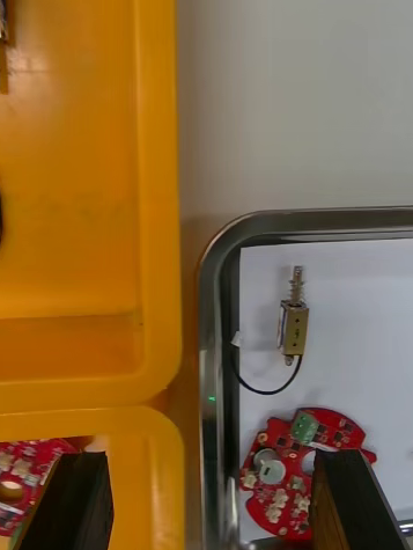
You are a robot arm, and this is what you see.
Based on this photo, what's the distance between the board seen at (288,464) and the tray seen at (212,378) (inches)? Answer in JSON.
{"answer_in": 3.6}
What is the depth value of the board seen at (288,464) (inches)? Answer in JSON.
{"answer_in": 11.8}
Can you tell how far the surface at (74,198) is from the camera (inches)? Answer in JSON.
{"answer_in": 9.8}
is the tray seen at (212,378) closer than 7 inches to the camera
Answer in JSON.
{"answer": false}
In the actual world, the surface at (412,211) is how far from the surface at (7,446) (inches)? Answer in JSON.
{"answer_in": 10.4}
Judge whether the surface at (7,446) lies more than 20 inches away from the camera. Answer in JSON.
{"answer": false}
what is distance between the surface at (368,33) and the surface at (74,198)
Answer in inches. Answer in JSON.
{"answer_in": 7.4}
